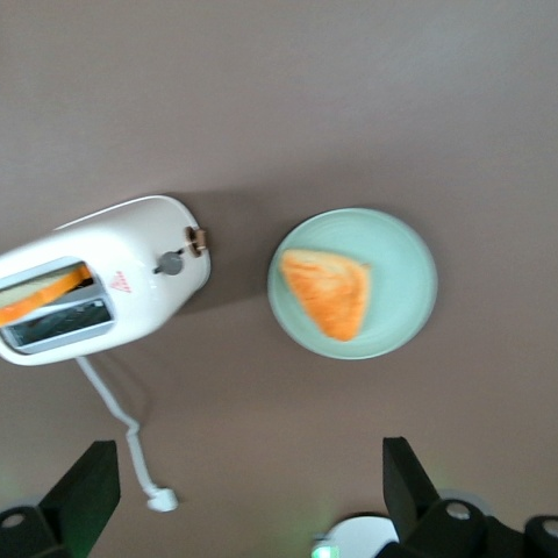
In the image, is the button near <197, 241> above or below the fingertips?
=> above
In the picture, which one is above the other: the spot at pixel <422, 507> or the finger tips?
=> the finger tips
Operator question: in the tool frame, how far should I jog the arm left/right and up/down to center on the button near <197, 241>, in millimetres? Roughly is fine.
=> left by 95 mm / up by 50 mm
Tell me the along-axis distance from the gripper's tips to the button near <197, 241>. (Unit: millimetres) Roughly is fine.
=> approx. 392 mm
